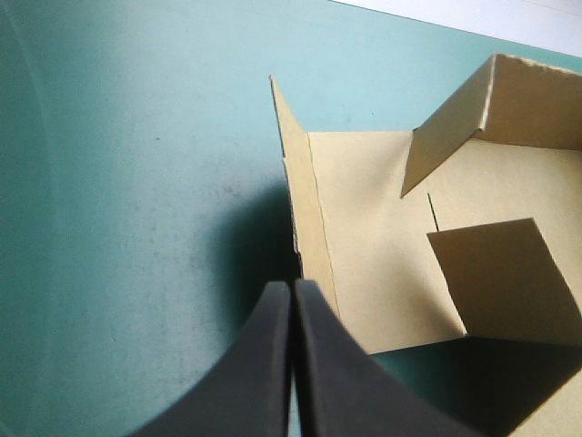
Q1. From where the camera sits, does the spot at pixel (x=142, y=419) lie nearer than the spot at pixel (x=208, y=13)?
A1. yep

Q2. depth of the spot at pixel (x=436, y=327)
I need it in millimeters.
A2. about 361 millimetres

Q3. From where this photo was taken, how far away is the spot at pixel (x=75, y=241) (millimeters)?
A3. about 314 millimetres

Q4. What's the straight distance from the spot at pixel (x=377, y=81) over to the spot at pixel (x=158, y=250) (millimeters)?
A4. about 343 millimetres

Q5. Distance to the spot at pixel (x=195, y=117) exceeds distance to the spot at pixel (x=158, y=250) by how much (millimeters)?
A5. about 82 millimetres

